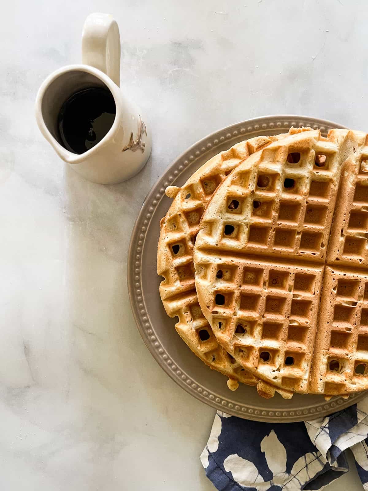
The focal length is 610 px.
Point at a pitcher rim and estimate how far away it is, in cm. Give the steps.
Location: (48, 134)
Endpoints: (67, 162), (87, 65)
Apparent size = sqrt((87 - 67)**2 + (162 - 65)**2) = 99 px
Real size ~ 5.9 cm
Depth = focal length * real size / apparent size = 610 * 5.9 / 99 = 36.4 cm
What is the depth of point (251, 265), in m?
0.386
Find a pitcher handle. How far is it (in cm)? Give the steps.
Location: (101, 45)
Endpoints: (95, 13), (118, 86)
Apparent size = sqrt((118 - 95)**2 + (86 - 13)**2) = 77 px
Real size ~ 4.4 cm
Depth = focal length * real size / apparent size = 610 * 4.4 / 77 = 34.9 cm
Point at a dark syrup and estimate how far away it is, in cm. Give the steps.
Location: (86, 119)
Endpoints: (66, 148), (106, 89)
Apparent size = sqrt((106 - 66)**2 + (148 - 89)**2) = 71 px
Real size ~ 4.8 cm
Depth = focal length * real size / apparent size = 610 * 4.8 / 71 = 41.2 cm
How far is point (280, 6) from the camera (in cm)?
45.8
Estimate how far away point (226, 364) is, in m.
0.403
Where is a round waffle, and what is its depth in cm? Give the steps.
Location: (184, 268)
Endpoints: (200, 168), (229, 388)
Apparent size = sqrt((229 - 200)**2 + (388 - 168)**2) = 222 px
Real size ~ 14.7 cm
Depth = focal length * real size / apparent size = 610 * 14.7 / 222 = 40.4 cm
